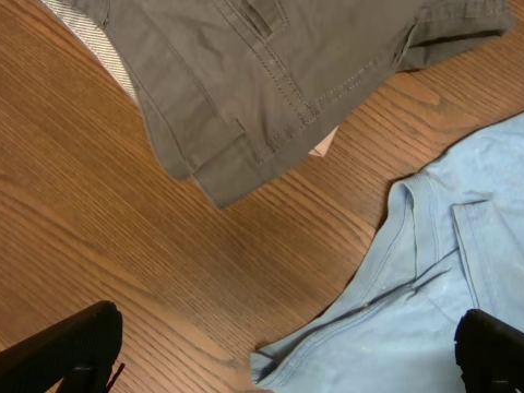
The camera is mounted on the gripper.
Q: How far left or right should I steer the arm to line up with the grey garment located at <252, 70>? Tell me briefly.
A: Approximately 2.6 cm to the left.
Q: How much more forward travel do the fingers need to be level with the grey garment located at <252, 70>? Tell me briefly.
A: Roughly 18.2 cm.
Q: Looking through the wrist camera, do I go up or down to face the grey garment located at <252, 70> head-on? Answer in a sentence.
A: That's a move up.
